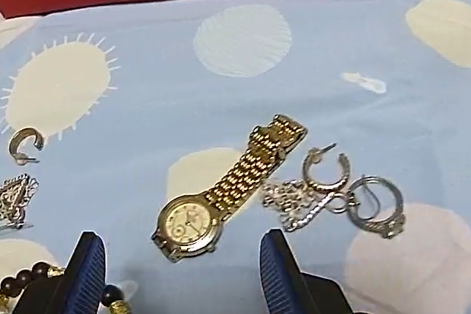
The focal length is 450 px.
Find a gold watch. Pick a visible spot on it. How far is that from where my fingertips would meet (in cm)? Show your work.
Where the fingertips would meet: pixel (183, 247), depth ≈ 12.9 cm
Gold watch: pixel (189, 224), depth ≈ 15.6 cm
Ahead = object depth − fingertip depth = 15.6 − 12.9 = 2.7 cm
Right of the fingertips ≈ 0.2 cm
Down from the fingertips ≈ -0.1 cm
Distance = √(ahead² + right² + down²) = √(2.7² + 0.2² + (-0.1)²) = 2.7 cm
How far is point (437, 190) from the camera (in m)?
0.139
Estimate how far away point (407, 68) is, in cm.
17.2
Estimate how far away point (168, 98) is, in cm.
19.8
